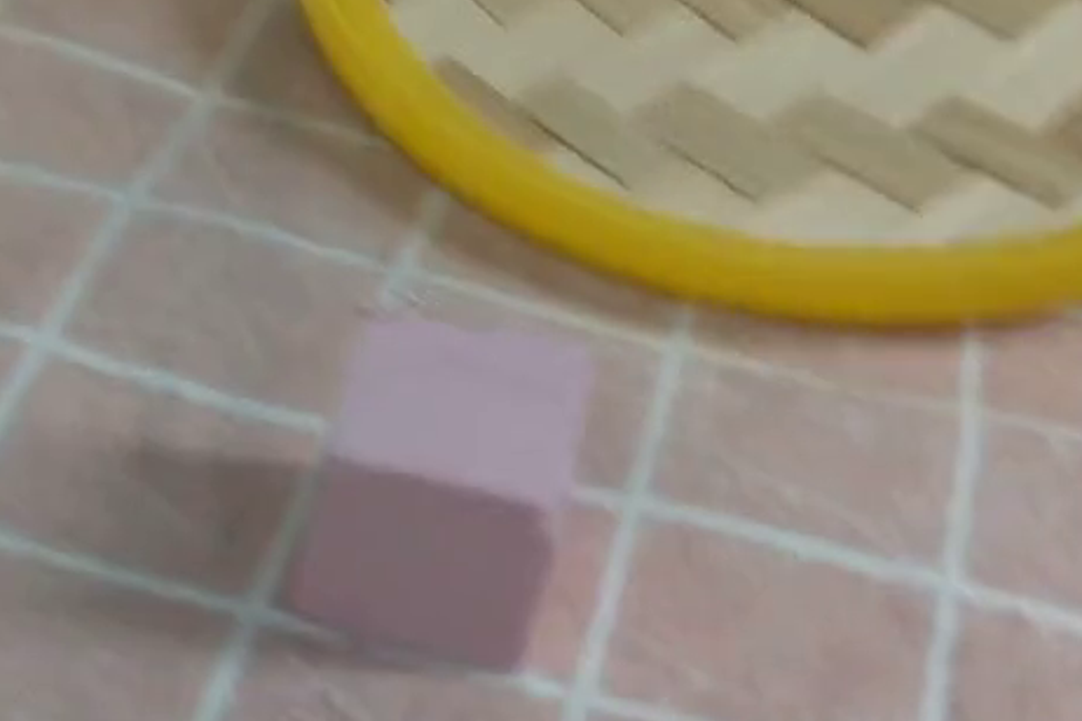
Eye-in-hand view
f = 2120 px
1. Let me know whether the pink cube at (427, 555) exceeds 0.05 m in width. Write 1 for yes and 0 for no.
0
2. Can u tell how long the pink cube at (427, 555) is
Roughly 0.045 m.
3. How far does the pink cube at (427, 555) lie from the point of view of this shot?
Roughly 0.286 m.
